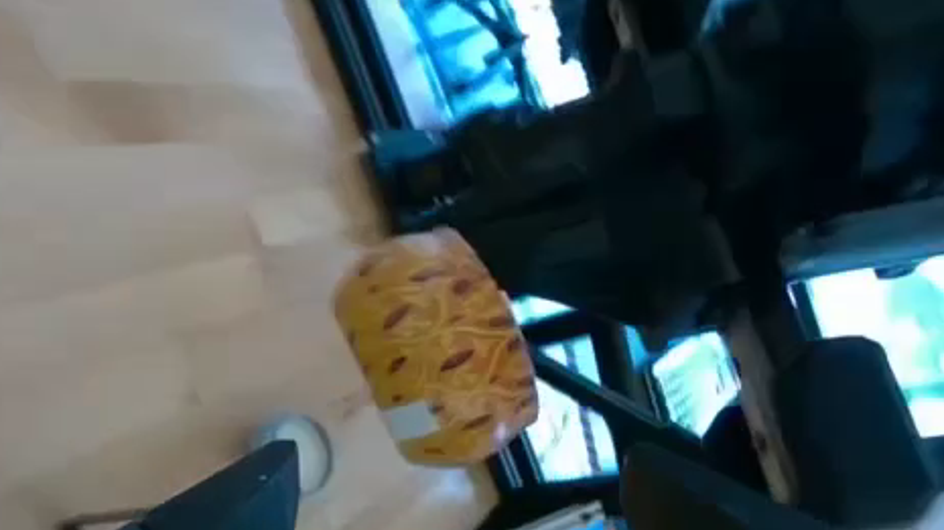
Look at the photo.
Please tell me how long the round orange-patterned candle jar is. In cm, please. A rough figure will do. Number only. 6
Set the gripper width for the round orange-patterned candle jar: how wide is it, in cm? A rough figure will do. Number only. 4
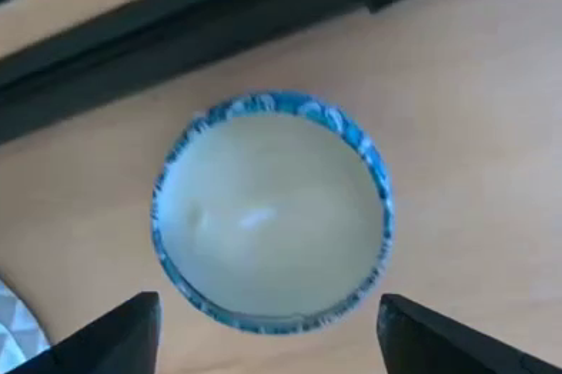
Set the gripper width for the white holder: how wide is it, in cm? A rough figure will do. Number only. 6
